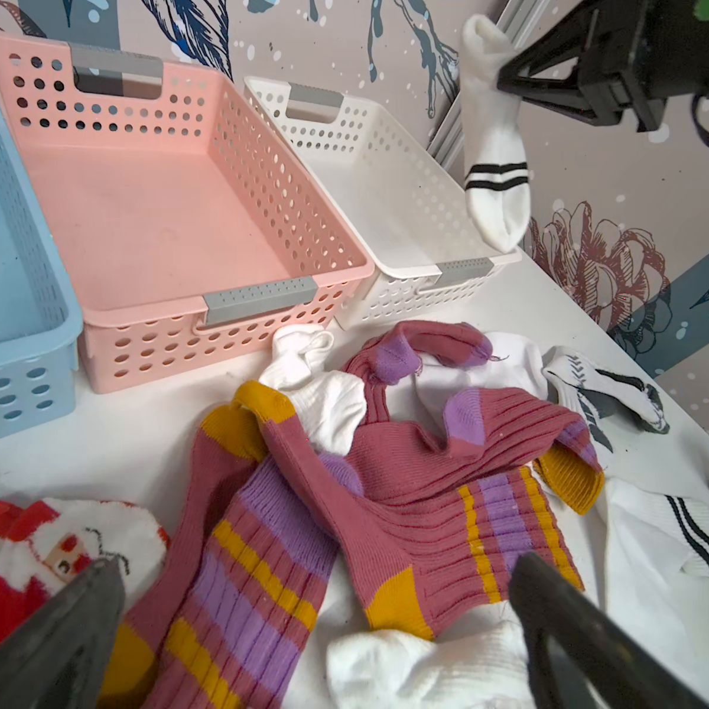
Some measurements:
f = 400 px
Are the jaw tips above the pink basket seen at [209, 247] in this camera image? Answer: no
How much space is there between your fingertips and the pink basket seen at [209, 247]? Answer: 12.8 in
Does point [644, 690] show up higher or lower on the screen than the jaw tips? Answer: lower
